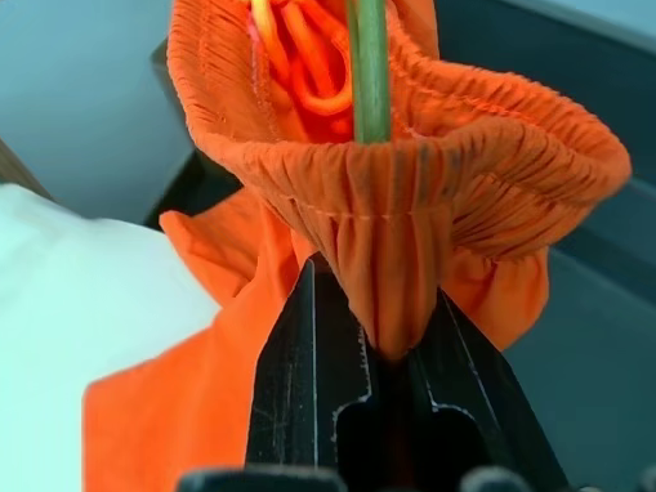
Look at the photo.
- lens-to-spot at pixel column 272, row 398 distance (inches): 2.4
- viewer distance to the spot at pixel column 501, row 130 (inches): 2.4
- the spot at pixel column 393, row 352 distance from lens (inches): 2.6
- the spot at pixel column 307, row 204 depth from viewpoint (inches): 2.4
